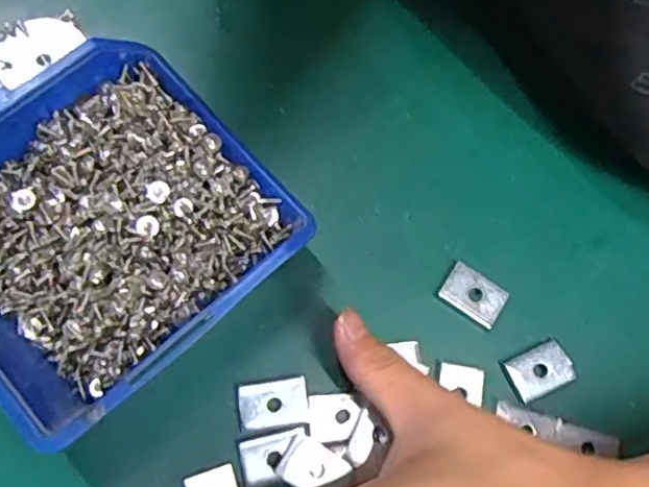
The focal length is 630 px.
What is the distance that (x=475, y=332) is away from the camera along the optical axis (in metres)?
0.282

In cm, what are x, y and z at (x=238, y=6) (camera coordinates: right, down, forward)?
(-4.3, -11.9, 31.7)

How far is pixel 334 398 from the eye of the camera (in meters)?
0.268

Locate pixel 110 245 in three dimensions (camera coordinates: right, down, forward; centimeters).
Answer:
(-8.2, 0.1, 24.3)

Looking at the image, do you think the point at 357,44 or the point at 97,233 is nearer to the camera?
the point at 97,233

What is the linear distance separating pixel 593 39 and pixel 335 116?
0.384 ft

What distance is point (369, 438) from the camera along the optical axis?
10.29 inches

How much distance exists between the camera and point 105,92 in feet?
0.813

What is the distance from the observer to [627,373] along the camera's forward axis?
285mm

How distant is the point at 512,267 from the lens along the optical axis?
0.292 m

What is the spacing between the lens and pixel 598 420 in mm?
276

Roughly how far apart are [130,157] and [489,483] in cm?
17.5

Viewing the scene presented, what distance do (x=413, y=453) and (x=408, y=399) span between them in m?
0.019

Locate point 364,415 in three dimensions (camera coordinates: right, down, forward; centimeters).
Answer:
(1.7, 7.2, 26.5)

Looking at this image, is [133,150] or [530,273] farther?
[530,273]

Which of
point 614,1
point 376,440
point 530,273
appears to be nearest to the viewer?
point 614,1

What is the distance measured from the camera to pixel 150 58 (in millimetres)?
256

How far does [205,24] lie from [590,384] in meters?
0.248

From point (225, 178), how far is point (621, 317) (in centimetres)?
19.0

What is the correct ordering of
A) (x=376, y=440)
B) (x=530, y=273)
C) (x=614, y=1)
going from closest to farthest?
1. (x=614, y=1)
2. (x=376, y=440)
3. (x=530, y=273)

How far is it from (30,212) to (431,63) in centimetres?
19.9

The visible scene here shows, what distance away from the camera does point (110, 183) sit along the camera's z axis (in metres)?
0.248

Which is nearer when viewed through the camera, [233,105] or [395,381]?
[395,381]
